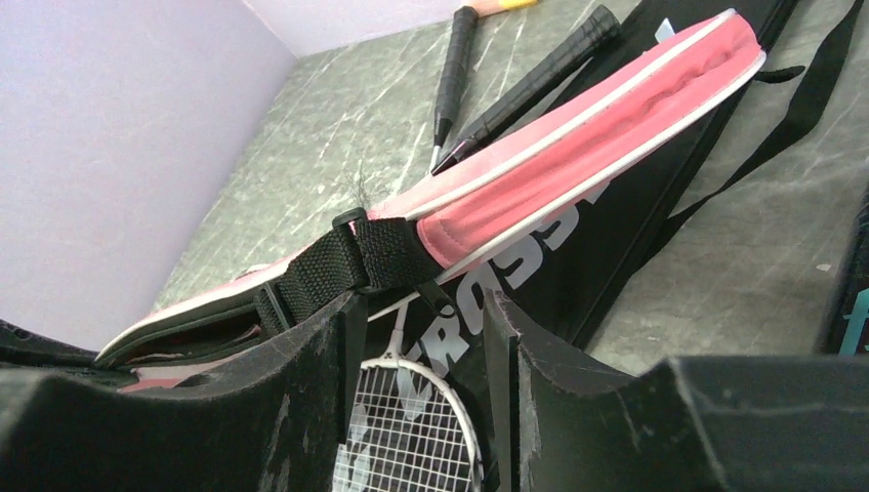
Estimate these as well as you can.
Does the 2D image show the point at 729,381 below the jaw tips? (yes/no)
Yes
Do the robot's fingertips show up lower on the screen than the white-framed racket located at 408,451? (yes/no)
No
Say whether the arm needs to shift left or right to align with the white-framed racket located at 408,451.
Left
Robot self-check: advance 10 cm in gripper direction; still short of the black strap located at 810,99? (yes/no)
Yes
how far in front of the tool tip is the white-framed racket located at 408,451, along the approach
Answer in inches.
Approx. 0.5 in
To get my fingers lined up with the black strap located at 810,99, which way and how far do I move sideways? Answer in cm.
23.3 cm right
